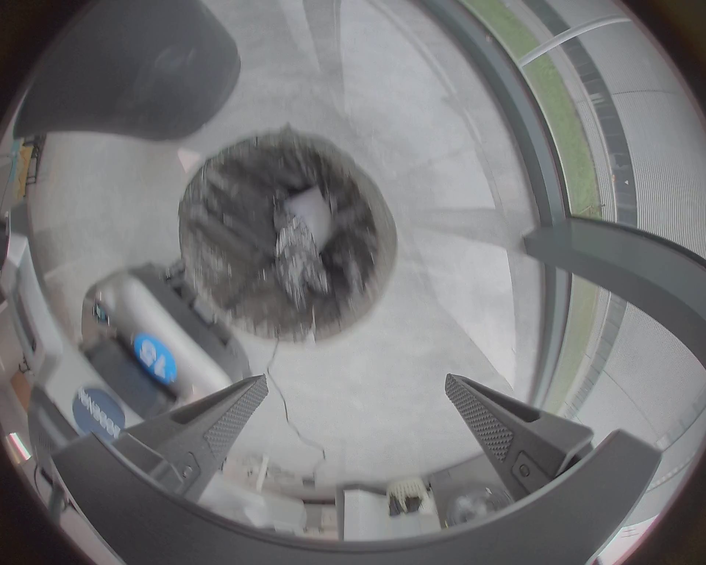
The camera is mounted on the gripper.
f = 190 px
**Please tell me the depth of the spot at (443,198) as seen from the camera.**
around 36.9 centimetres

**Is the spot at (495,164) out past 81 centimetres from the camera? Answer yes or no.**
no

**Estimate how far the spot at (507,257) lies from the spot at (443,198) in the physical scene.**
around 24.5 centimetres

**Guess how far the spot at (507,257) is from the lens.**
around 41.6 centimetres

